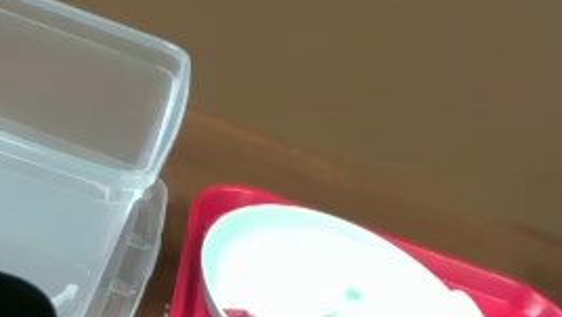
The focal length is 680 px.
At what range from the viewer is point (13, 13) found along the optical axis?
0.412 m

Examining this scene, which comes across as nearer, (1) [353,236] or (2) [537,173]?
(1) [353,236]

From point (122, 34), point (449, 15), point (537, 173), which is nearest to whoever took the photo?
point (122, 34)

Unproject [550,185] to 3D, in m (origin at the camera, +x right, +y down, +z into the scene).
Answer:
(0.249, 0.026, 0.655)

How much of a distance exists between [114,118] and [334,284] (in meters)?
0.182

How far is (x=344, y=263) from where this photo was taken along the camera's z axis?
18.49 inches

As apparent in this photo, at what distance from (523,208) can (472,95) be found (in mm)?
129

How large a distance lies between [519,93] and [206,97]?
0.274 meters

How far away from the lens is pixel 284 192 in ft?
1.785

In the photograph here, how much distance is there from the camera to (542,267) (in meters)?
0.614

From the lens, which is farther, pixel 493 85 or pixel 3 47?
pixel 493 85

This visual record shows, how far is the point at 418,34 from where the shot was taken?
1.947ft

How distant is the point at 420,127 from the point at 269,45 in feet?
0.510

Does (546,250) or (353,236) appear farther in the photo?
(546,250)

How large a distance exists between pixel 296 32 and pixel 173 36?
0.106 metres

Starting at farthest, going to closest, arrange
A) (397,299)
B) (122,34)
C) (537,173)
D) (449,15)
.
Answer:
(537,173), (449,15), (397,299), (122,34)

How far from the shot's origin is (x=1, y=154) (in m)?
0.259

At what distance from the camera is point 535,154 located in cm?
64.1

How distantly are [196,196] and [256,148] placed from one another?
0.404 feet

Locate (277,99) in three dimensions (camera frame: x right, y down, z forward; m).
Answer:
(-0.004, -0.052, 0.616)

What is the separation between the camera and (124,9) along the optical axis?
1.904ft

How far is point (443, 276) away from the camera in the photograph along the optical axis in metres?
0.514

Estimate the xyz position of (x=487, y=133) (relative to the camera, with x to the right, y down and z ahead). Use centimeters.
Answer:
(18.4, -2.2, 63.2)
